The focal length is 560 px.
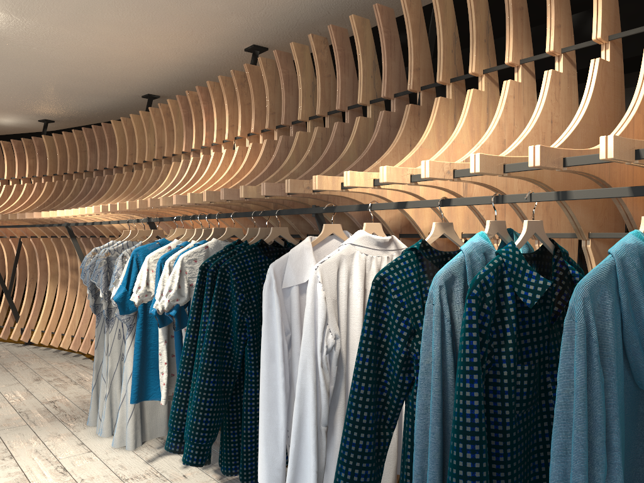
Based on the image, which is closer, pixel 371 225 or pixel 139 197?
pixel 371 225

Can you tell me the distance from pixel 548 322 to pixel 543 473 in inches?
16.4

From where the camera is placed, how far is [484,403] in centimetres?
148

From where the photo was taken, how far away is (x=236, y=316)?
2378 mm

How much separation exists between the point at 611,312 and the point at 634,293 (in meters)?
0.08

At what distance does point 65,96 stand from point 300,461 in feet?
17.0

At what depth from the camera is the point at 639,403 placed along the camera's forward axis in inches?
54.9

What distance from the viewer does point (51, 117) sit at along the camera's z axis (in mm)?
6841

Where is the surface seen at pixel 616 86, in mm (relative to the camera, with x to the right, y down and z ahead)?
(1122, -555, 2128)

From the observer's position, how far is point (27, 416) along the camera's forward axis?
408 cm

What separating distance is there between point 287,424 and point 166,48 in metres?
3.27

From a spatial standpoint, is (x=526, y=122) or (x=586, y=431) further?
(x=526, y=122)

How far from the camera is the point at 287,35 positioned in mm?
4083

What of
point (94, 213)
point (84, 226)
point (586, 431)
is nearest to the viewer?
point (586, 431)

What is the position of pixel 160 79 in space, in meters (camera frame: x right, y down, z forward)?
(-1.51, -1.42, 5.22)

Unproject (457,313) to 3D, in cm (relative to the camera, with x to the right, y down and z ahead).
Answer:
(37, 22, 153)

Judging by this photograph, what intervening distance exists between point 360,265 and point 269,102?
205cm

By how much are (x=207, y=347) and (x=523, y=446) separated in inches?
52.7

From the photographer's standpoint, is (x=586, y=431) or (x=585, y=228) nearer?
(x=586, y=431)

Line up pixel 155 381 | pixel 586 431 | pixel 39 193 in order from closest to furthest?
pixel 586 431, pixel 155 381, pixel 39 193

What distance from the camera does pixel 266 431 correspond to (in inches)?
81.6

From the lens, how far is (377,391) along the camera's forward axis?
67.1 inches

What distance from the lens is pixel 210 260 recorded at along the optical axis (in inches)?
101
